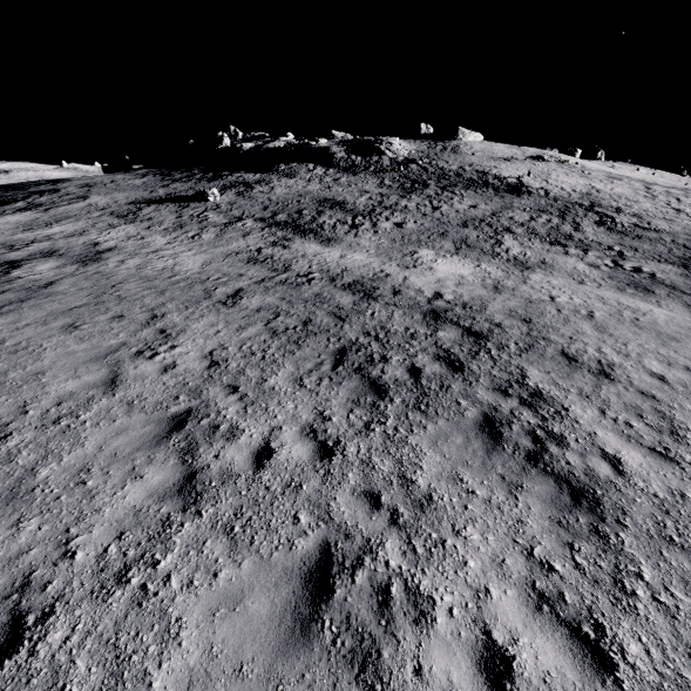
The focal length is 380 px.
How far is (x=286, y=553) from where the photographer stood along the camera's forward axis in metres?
4.72

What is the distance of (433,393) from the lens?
8.05 meters

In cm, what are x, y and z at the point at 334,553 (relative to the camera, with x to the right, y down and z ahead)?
(-12, 257, 471)

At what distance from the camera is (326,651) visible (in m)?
3.74

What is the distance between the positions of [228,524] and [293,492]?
98 centimetres

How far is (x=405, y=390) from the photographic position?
819 cm

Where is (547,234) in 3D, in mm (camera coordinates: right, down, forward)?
(12702, -7025, 23067)

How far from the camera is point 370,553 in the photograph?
4701 millimetres

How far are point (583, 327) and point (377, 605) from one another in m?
10.4

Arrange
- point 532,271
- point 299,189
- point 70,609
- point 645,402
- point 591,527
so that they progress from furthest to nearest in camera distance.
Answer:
point 299,189, point 532,271, point 645,402, point 591,527, point 70,609

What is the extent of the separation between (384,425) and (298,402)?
1841mm

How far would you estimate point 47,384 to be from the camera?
833cm

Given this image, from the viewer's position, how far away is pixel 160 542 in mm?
4880

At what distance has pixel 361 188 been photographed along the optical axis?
37.1 m

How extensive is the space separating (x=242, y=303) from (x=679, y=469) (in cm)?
1194

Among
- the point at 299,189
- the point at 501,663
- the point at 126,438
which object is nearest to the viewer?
the point at 501,663

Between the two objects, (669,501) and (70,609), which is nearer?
(70,609)

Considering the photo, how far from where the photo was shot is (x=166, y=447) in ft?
21.3

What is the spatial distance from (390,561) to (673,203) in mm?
38748

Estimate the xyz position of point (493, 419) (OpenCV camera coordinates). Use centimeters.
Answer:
(288, 142, 722)

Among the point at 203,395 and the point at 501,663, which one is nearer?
the point at 501,663

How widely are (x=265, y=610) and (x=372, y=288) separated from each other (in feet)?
38.5

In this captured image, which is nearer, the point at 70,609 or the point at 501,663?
the point at 501,663
